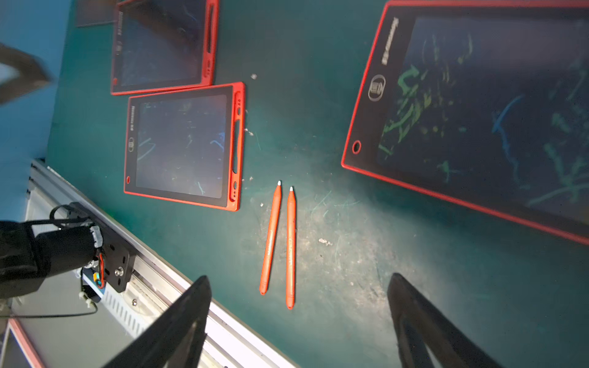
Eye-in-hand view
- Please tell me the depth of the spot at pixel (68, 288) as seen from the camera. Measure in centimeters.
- Around 39.2 centimeters.
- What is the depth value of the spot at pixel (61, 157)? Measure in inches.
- Around 16.4 inches.
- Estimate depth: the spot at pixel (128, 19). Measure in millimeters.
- Around 340 millimeters.
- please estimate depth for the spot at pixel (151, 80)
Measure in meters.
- Around 0.313 meters.
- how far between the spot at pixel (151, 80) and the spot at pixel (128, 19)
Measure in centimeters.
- Around 12.3 centimeters.
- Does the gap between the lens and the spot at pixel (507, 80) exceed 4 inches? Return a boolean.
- True
